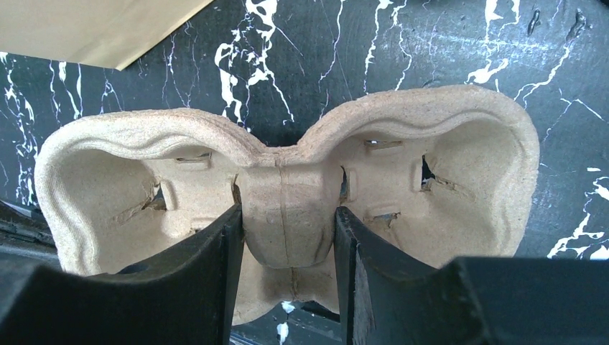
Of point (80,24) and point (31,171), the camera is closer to point (80,24).
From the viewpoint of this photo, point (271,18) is 24.0 cm away.
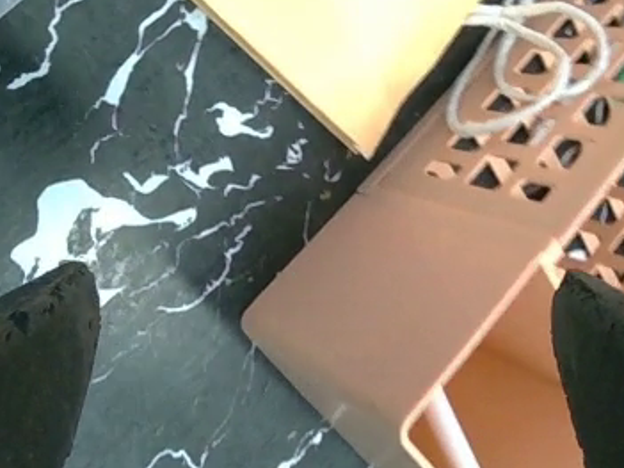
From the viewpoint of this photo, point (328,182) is 27.3 cm away.
